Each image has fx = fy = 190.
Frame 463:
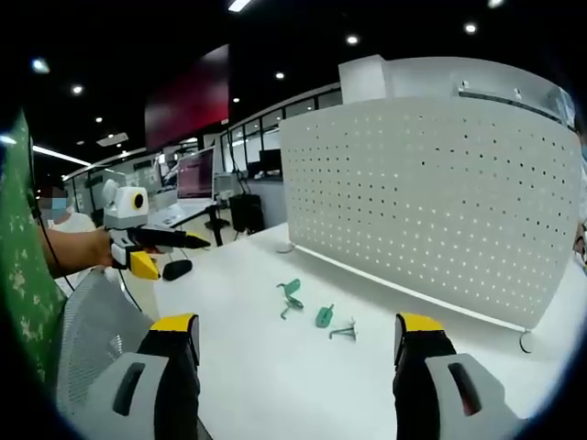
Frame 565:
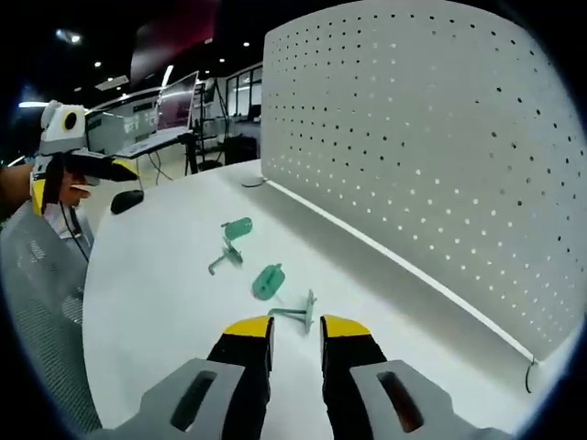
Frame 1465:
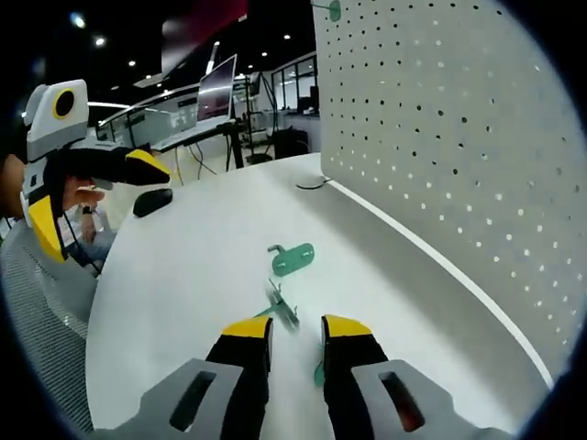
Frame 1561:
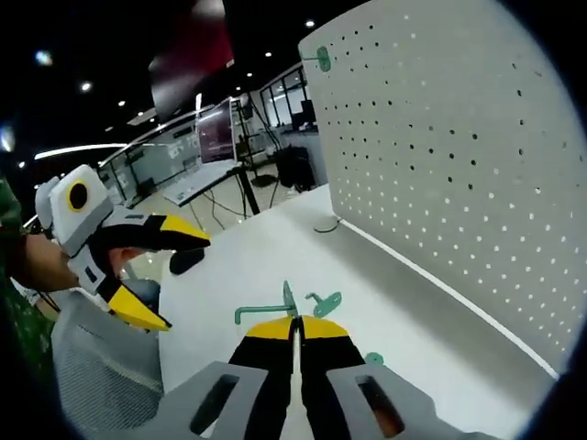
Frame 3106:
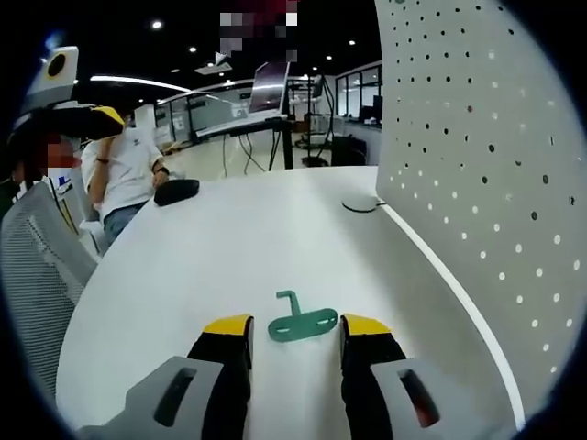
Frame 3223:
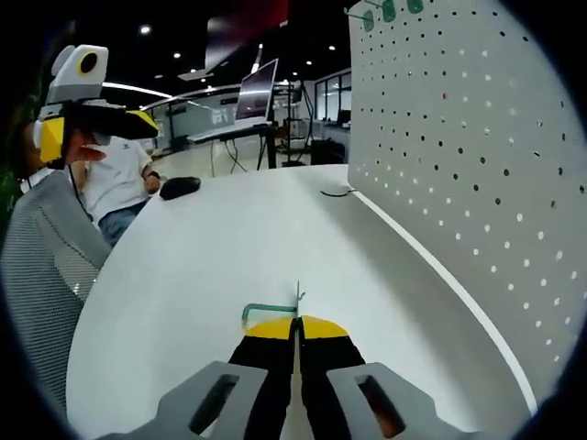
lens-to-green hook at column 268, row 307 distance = 5.8 inches
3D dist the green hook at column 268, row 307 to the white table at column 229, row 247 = 3.7 inches
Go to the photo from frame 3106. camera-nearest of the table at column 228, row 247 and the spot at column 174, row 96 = the table at column 228, row 247
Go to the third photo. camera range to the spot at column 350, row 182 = 11.4 inches
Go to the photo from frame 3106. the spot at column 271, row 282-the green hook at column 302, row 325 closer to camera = the green hook at column 302, row 325
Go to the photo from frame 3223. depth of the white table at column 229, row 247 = 8.4 inches
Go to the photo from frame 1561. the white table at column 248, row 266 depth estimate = 13.9 inches
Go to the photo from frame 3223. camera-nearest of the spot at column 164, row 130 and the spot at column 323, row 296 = the spot at column 323, row 296
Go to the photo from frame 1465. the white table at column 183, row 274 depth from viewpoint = 7.2 inches
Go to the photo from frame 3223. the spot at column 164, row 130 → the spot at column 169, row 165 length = 64.2 inches
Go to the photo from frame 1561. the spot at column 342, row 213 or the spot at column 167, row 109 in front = the spot at column 342, row 213
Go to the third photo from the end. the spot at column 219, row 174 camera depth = 23.3 inches
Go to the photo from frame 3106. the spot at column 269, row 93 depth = 20.9 inches
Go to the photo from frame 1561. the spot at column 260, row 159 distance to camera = 173.4 inches
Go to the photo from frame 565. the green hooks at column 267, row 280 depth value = 8.0 inches
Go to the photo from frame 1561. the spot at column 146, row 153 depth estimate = 165.0 inches
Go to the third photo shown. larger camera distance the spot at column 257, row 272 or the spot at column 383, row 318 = the spot at column 257, row 272
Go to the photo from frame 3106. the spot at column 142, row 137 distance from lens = 27.3 inches
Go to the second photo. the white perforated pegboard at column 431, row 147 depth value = 6.2 inches
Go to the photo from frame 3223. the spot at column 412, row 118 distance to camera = 6.5 inches
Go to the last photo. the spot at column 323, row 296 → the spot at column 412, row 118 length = 8.3 inches
